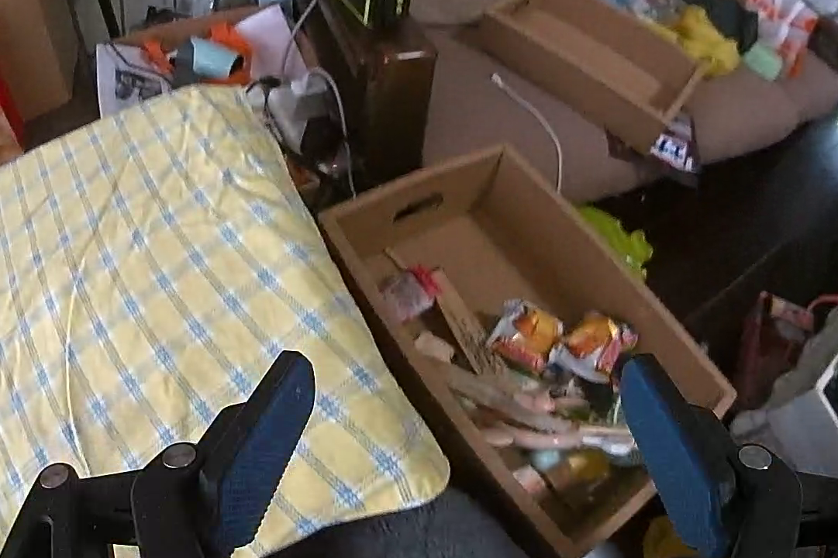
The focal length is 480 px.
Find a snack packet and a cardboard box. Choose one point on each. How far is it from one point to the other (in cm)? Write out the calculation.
Snack packet: pixel (528, 332), depth ≈ 47.0 cm
Cardboard box: pixel (557, 21), depth ≈ 91.9 cm
Gap in the image plane ≈ 55.6 cm
Depth gap = 91.9 − 47.0 = 44.9 cm
Total distance = √(gap in the image plane² + depth gap²) = √(55.6² + 44.9²) = 71.5 cm
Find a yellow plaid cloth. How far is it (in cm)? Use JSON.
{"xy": [110, 290], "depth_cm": 26.2}
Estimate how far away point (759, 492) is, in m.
0.060
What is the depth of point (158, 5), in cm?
85.7
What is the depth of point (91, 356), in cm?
23.1
